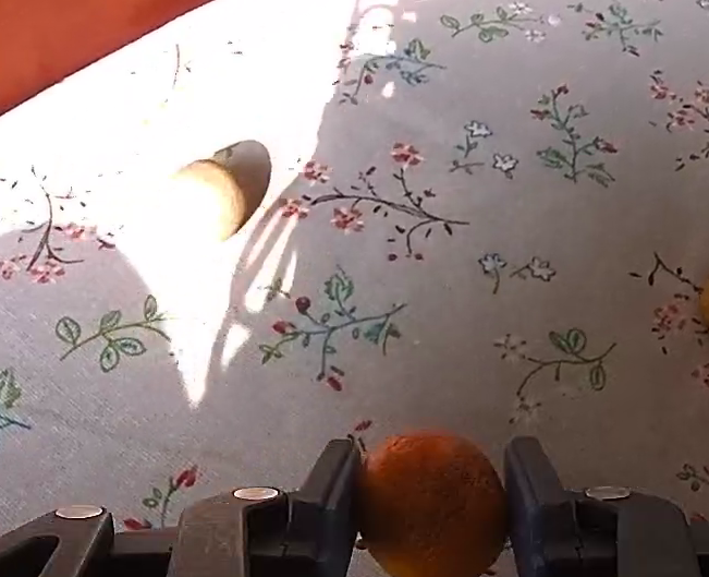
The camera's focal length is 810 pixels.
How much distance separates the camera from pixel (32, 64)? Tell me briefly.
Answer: The range from the camera to pixel (32, 64) is 29.8 centimetres.
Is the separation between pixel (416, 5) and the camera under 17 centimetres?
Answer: No
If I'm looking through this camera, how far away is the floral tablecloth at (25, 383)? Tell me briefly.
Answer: The distance from the camera to the floral tablecloth at (25, 383) is 21.6 centimetres.
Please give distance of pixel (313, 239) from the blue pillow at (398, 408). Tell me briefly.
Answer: I'd need a view that shows the blue pillow, and this one doesn't.
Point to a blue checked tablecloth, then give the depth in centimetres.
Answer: I don't see a blue checked tablecloth.
